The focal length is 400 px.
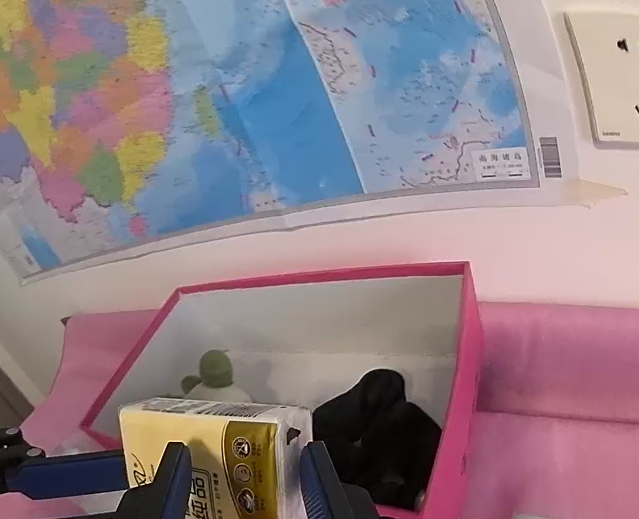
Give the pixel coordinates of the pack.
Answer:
(217, 433)

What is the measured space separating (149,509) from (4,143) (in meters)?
0.611

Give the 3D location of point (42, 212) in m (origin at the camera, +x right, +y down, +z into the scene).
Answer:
(-0.408, -0.094, 0.504)

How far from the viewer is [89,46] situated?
31.0 centimetres

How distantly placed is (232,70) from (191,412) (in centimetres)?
26.2

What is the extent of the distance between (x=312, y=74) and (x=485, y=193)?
143mm

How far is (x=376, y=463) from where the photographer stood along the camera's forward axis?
8.59 inches

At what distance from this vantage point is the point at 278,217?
35.0cm

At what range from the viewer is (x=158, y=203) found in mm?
397

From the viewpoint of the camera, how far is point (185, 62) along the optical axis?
0.294 metres

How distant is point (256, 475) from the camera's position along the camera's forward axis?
0.333ft

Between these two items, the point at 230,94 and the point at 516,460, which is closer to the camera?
the point at 516,460

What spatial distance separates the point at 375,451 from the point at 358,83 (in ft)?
0.786

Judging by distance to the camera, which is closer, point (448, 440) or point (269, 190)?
point (448, 440)

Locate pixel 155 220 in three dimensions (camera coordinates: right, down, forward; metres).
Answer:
(-0.176, -0.048, 0.415)

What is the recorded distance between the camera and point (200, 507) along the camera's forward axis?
0.106m

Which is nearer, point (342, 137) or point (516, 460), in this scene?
point (516, 460)

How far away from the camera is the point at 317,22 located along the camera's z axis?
244 millimetres
